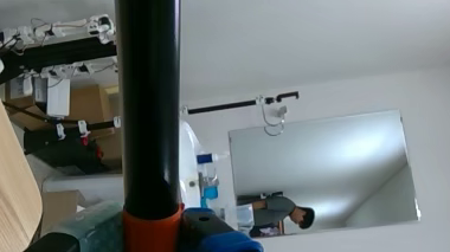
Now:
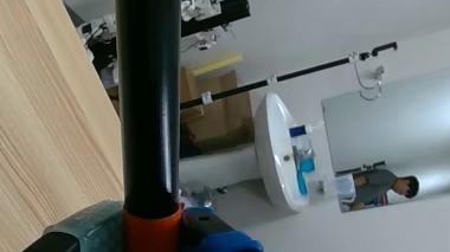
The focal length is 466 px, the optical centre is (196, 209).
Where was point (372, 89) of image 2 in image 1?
[275, 126]
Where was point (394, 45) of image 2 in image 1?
[296, 94]
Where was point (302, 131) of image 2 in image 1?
[209, 159]
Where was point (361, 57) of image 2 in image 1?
[267, 101]
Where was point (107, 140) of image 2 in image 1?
[14, 187]
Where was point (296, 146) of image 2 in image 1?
[202, 173]
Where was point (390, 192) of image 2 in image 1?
[287, 218]
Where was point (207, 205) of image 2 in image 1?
hidden
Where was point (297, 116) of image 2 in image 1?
[205, 144]
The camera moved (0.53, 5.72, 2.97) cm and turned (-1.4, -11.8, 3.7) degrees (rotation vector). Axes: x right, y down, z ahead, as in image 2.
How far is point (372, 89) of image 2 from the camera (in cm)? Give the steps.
Match in image 1: (275, 126)
Lens distortion: small
With the camera's turn undone = (275, 126) rotated by (1.4, 11.8, -3.7) degrees = (373, 101)
Shift in y = 101 - 89 = 12 px
Pixels from centre = 101 - 209 = -108 px
Depth = (focal length * move down - pixels from centre * move ahead) / shift = (466 * 5.72 - (-108) * 2.97) / 12 = (2665.52 - (-320.76)) / 12 = 2986.28 / 12 = 248.9 cm
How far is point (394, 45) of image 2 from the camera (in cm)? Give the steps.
Match in image 1: (296, 94)
Lens distortion: small
With the camera's turn undone = (296, 94) rotated by (1.4, 11.8, -3.7) degrees = (395, 64)
Shift in y = 64 - 45 = 19 px
Pixels from centre = 64 - 209 = -145 px
Depth = (focal length * move down - pixels from centre * move ahead) / shift = (466 * 5.72 - (-145) * 2.97) / 19 = (2665.52 - (-430.65)) / 19 = 3096.17 / 19 = 163.0 cm
